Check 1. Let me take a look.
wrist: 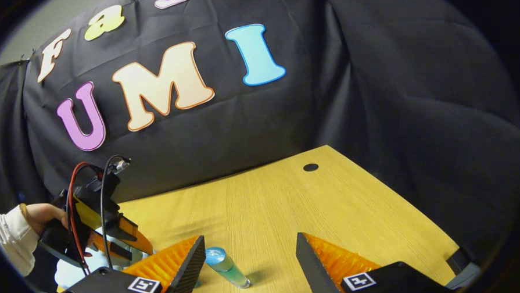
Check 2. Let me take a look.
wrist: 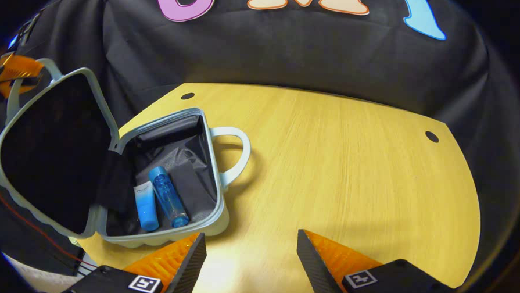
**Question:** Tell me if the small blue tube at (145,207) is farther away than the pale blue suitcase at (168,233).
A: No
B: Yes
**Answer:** B

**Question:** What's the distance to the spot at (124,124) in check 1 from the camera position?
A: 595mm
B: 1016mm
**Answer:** A

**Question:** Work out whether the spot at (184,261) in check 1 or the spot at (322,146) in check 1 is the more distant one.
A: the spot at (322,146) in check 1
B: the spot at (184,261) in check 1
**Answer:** A

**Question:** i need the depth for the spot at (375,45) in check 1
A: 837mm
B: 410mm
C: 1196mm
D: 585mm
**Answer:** D

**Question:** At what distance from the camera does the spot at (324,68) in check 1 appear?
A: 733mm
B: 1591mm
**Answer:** A

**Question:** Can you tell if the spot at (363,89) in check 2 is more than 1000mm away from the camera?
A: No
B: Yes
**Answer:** A

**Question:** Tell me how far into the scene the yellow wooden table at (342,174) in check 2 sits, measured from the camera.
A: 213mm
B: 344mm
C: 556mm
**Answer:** B

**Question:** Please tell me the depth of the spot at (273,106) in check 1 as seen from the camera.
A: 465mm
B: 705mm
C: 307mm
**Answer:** B

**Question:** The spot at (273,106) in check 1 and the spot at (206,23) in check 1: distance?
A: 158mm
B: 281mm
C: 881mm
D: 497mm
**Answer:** D

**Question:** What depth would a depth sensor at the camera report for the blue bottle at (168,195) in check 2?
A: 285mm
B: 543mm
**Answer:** A

